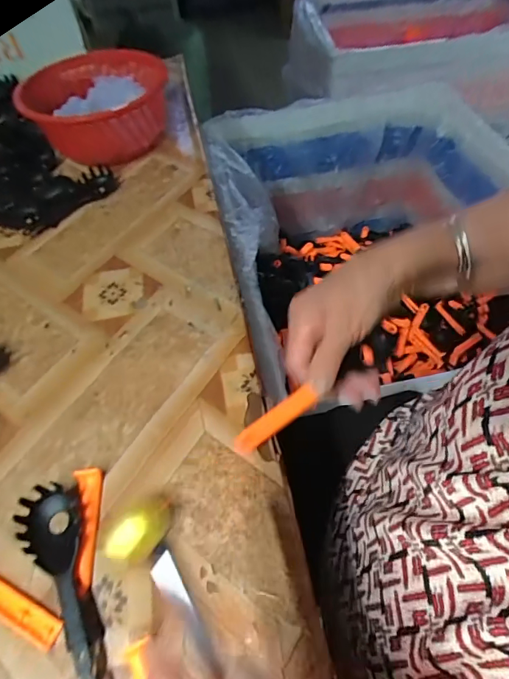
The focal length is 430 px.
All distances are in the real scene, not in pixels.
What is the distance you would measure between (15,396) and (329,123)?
1095 mm

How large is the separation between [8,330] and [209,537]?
10.52 inches

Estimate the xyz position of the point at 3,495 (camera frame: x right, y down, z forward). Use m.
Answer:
(-0.178, 0.111, 0.303)

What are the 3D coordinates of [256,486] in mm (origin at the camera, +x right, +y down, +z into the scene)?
(1, 102, 295)

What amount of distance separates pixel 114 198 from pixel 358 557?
17.60 inches

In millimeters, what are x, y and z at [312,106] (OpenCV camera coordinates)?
(154, -616, 1129)

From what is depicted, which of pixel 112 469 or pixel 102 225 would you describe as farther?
pixel 102 225

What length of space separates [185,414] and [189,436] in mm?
19

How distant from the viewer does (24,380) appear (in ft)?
1.175

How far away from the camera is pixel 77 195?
49.9 cm

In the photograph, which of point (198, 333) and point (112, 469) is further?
point (198, 333)

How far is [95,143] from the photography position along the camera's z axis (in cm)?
51.2

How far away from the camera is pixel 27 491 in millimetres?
304

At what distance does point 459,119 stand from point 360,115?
254 mm

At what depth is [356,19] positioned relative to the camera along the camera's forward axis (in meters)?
2.056

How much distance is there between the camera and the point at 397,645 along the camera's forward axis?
0.238m

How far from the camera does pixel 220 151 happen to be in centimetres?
99.5

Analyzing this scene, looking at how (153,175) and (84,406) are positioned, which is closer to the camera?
(84,406)

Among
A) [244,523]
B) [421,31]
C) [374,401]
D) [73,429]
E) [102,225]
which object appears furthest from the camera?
[421,31]

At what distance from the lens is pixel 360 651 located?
0.933ft

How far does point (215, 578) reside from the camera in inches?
10.32

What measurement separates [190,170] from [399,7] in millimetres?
2076

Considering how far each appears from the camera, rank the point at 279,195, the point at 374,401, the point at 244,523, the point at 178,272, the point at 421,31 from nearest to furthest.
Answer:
1. the point at 244,523
2. the point at 374,401
3. the point at 178,272
4. the point at 279,195
5. the point at 421,31
